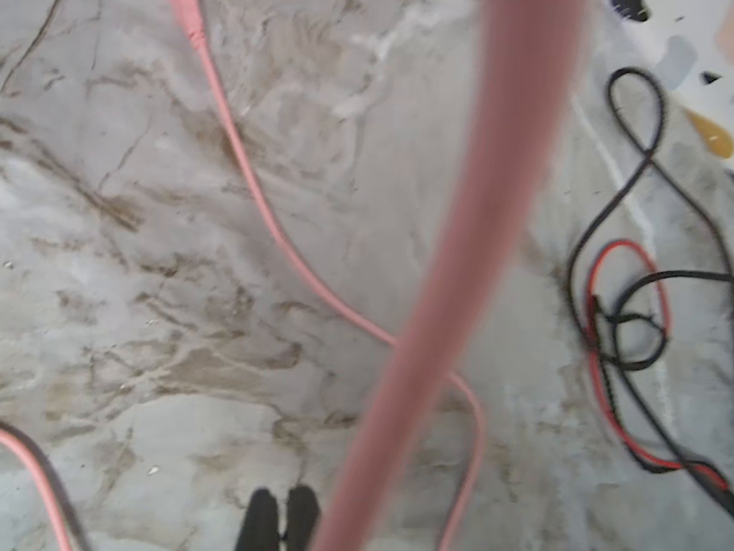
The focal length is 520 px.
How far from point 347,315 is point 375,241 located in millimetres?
44

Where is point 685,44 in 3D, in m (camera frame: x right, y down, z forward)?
(0.254, -0.179, 0.459)

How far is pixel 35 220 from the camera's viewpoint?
0.679ft

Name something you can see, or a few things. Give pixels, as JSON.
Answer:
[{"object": "pink cord", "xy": [235, 143]}]

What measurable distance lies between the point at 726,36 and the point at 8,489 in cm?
54.5

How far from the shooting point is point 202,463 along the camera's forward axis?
0.24m

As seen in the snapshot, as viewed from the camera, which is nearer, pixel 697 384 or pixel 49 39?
pixel 49 39

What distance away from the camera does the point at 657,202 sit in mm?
430

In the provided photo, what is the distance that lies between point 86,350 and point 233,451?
80 mm

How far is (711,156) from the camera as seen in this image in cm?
47.6

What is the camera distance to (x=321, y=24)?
0.29 m

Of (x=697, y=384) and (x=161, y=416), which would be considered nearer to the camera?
(x=161, y=416)

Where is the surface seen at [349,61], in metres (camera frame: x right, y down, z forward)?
(-0.012, -0.118, 0.299)

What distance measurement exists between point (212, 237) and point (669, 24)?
417mm

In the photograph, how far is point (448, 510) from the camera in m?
0.30

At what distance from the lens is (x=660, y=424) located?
39.8 centimetres

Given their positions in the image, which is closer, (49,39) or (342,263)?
(49,39)

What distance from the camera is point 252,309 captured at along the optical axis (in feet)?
0.84
